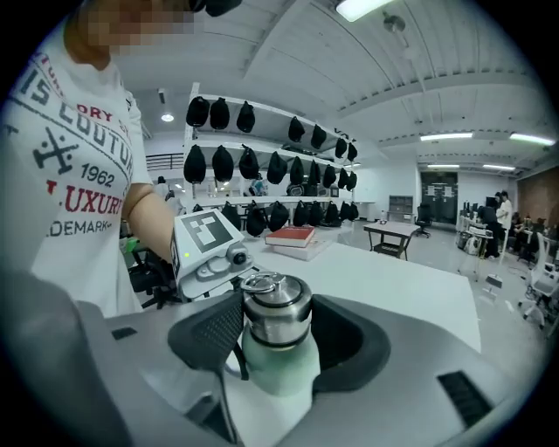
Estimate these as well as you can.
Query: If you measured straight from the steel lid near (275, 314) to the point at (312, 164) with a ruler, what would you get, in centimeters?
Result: 139
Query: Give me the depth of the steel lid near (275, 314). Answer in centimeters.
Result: 9
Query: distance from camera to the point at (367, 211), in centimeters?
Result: 432
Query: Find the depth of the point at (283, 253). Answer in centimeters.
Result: 51
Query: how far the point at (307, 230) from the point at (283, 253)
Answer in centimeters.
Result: 17
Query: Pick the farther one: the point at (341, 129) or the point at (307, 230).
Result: point at (341, 129)
